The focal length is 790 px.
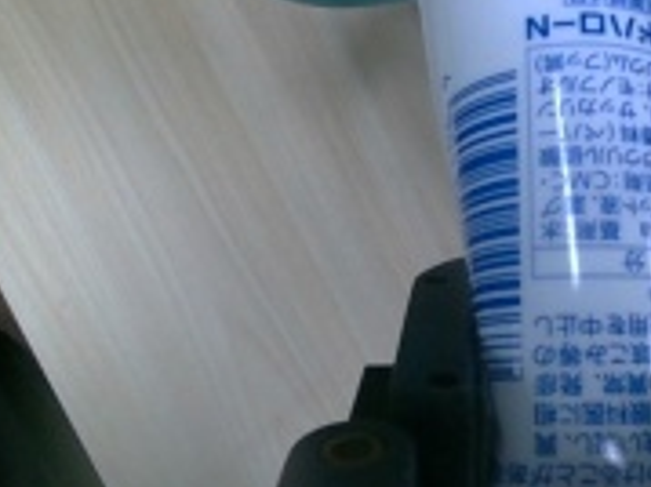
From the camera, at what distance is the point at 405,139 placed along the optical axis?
27.4 centimetres

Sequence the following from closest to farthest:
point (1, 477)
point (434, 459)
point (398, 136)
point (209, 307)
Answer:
1. point (434, 459)
2. point (398, 136)
3. point (209, 307)
4. point (1, 477)

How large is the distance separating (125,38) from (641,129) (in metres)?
0.248

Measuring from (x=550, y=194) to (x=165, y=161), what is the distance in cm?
23.1

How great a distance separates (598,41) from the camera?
0.080 metres

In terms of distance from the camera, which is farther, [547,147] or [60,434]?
[60,434]

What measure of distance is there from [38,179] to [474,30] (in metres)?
0.253

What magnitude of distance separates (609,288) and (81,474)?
0.344 metres

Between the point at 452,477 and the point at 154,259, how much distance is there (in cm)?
23.7

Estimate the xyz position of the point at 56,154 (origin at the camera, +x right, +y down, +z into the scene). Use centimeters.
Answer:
(-9.3, -3.1, 30.8)

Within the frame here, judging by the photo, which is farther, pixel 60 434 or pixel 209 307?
pixel 60 434

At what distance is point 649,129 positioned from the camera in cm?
8.1

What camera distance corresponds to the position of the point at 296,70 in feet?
0.930

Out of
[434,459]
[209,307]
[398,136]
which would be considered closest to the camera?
[434,459]

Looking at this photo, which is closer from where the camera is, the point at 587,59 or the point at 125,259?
the point at 587,59

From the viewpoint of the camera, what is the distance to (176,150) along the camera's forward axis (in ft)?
0.971

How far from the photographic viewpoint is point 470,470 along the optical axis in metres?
0.075

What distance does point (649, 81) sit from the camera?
0.267 ft

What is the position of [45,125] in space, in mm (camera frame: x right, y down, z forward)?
(-96, -42, 309)

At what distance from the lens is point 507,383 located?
8.2 cm

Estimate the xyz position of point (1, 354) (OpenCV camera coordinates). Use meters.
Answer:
(-0.143, 0.051, 0.396)

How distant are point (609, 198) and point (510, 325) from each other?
0.017m

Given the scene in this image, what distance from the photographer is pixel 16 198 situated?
313 millimetres
